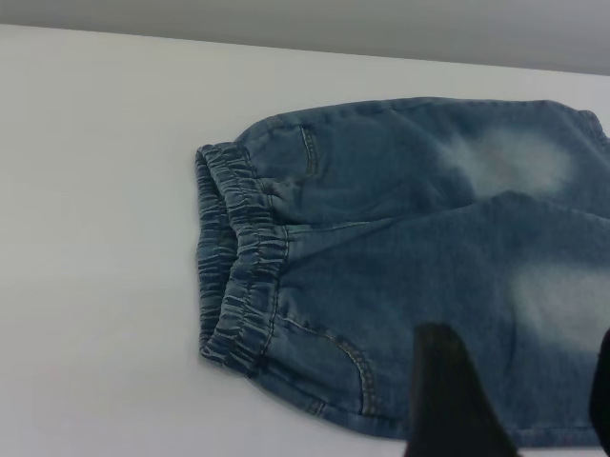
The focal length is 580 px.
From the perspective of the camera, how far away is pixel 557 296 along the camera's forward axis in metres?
0.53

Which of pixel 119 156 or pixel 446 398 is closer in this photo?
pixel 446 398

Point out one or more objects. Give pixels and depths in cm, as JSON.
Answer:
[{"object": "waistband", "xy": [237, 266], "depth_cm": 47.0}]

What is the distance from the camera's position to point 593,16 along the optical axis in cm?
81.4

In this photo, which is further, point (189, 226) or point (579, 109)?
point (579, 109)

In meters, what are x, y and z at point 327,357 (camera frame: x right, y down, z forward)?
(0.012, 0.093, 0.446)

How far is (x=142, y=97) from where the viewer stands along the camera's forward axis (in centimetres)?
61.0

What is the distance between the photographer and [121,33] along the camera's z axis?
0.73 m

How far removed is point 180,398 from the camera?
42.6 cm

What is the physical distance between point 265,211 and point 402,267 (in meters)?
0.13

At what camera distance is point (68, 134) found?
557 mm

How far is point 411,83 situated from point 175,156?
321 millimetres

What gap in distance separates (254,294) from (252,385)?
0.07 m

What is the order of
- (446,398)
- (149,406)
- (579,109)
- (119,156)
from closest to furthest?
1. (446,398)
2. (149,406)
3. (119,156)
4. (579,109)

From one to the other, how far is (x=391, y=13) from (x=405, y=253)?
396 mm

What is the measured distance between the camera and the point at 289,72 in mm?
691

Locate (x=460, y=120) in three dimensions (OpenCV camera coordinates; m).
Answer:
(0.165, -0.128, 0.650)

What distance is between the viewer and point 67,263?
0.47 meters
